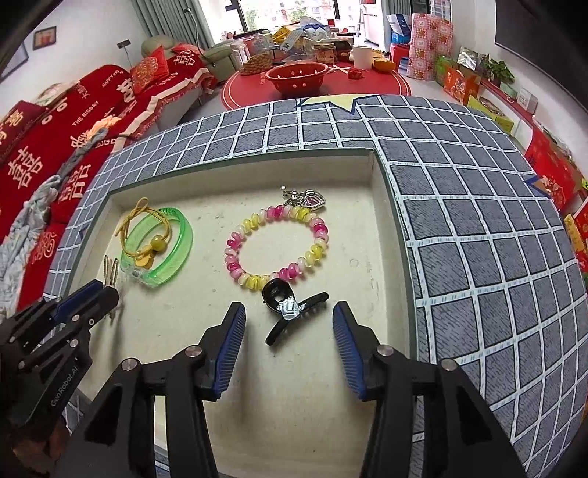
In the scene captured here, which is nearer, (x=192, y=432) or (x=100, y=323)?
(x=192, y=432)

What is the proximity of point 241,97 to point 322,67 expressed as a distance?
0.28 m

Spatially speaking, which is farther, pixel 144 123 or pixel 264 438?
pixel 144 123

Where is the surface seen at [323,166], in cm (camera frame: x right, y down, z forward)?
(2.7, -6.5, 16.3)

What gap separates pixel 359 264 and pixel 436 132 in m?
0.21

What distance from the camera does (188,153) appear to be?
0.25m

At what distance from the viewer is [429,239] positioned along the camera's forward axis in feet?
0.46

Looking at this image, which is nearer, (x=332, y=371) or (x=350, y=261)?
(x=332, y=371)

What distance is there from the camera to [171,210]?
18.2 centimetres

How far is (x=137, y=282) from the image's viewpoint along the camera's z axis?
0.17m

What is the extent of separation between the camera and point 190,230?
17.4 cm

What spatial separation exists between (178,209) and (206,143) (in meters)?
0.12

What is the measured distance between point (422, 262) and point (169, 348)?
0.19m

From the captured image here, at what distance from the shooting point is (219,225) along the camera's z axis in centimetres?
17.6

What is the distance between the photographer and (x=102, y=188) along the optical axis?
28.8cm

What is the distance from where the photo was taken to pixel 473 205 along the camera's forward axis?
146mm

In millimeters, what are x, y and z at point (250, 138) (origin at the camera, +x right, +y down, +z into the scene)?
(-43, -132, 240)
